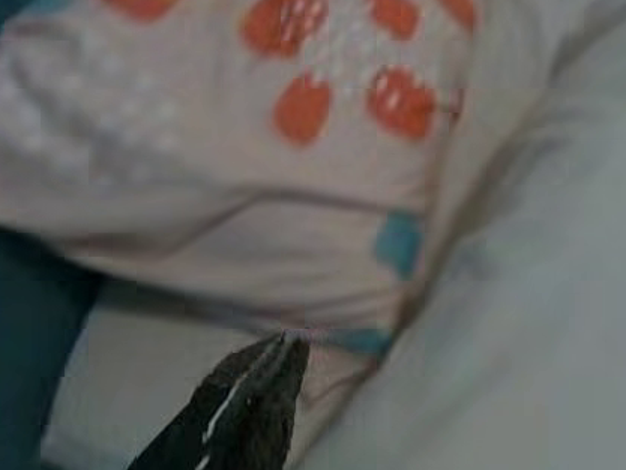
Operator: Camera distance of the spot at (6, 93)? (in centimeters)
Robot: The spot at (6, 93) sits about 40.4 cm away.
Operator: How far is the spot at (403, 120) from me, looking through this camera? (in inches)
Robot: Estimated at 18.2 in.
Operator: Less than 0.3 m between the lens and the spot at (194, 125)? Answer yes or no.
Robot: No.
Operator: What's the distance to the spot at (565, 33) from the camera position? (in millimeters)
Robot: Approximately 614 mm.
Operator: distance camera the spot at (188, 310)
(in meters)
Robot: 0.504 m.
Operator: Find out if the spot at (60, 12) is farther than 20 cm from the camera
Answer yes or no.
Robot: Yes.
